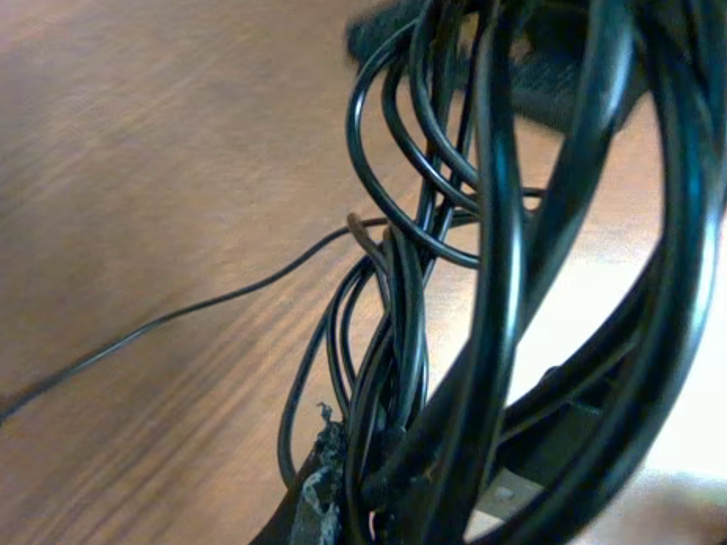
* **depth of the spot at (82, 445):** 0.26 metres
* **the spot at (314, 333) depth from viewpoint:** 0.31 metres
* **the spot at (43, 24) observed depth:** 0.35 metres
